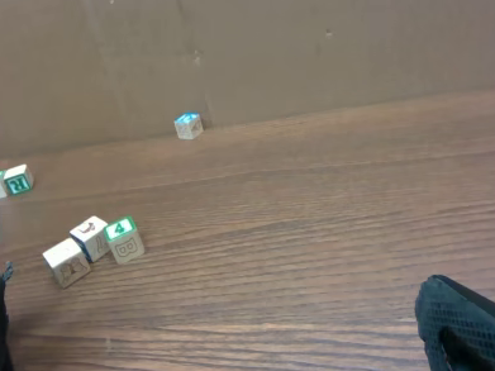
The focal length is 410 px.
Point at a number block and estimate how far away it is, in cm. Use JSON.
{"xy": [122, 236], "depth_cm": 39.5}
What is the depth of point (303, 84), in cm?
59.8
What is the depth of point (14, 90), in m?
0.701
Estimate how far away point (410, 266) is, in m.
0.318
